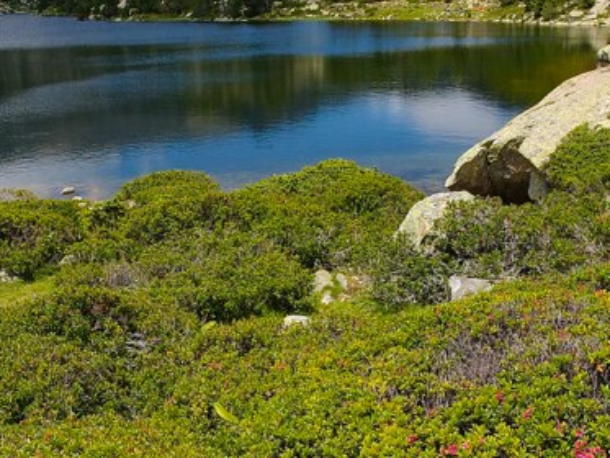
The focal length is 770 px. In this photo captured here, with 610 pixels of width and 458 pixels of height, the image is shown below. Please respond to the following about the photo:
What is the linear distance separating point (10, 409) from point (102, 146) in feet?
126

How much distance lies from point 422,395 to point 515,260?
750 centimetres

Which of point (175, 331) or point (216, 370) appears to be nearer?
point (216, 370)

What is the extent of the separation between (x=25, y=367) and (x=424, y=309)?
5.73m

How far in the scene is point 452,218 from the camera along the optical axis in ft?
54.4

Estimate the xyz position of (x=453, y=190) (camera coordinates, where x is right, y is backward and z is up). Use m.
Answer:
(4.18, -21.82, 1.03)

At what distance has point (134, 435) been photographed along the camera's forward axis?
7.74 meters

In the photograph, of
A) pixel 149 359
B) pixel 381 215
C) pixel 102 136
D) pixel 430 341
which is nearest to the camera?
pixel 430 341

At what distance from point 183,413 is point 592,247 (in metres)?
9.05

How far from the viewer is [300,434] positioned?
283 inches

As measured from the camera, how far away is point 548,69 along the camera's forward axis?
66.0m

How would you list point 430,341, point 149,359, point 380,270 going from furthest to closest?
point 380,270 → point 149,359 → point 430,341

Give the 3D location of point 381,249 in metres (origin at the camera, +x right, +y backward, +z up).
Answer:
(1.72, -17.33, -0.49)

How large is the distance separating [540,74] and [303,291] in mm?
53576

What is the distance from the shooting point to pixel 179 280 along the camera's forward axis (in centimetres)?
1561

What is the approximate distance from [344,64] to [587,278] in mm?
69635

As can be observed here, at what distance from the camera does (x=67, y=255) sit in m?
19.5

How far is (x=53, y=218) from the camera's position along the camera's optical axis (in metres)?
21.8

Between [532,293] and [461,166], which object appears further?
[461,166]

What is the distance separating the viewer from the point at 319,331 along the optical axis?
11.0 m

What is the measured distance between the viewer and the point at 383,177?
23524 mm

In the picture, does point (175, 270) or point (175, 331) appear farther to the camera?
point (175, 270)

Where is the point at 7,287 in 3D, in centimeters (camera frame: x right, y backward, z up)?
(-705, -1819, -141)
